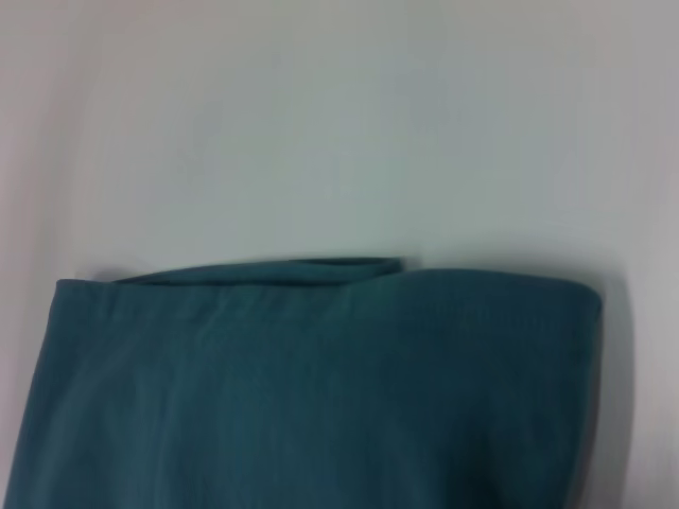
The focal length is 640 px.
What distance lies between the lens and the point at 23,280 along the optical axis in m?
0.429

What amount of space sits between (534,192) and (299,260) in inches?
4.05

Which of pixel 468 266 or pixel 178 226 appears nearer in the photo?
pixel 468 266

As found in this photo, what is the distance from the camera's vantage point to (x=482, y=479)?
0.188 m

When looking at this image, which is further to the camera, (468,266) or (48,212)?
(48,212)

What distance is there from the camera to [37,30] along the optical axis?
0.474m

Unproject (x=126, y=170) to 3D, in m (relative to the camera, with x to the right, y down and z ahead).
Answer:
(-0.125, -0.050, 0.370)

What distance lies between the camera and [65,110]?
428 mm

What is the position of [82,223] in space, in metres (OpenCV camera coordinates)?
(-0.159, -0.021, 0.391)

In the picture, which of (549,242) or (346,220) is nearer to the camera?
(549,242)

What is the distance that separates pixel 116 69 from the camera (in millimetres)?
395

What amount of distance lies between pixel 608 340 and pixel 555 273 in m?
0.026

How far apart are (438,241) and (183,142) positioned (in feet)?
0.561

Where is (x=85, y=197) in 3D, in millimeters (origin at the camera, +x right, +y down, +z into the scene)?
(-158, -36, 394)

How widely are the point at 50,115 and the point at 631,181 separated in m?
0.386

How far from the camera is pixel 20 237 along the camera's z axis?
441 millimetres

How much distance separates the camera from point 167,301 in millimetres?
301

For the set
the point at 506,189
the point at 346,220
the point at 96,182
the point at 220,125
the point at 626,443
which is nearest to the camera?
the point at 626,443

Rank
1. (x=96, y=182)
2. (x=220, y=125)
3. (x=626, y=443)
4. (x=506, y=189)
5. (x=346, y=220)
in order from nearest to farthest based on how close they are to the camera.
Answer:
(x=626, y=443) < (x=506, y=189) < (x=346, y=220) < (x=220, y=125) < (x=96, y=182)

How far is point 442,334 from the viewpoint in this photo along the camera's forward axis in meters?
0.203

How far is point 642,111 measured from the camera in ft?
0.631

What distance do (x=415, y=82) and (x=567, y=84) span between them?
0.205 ft
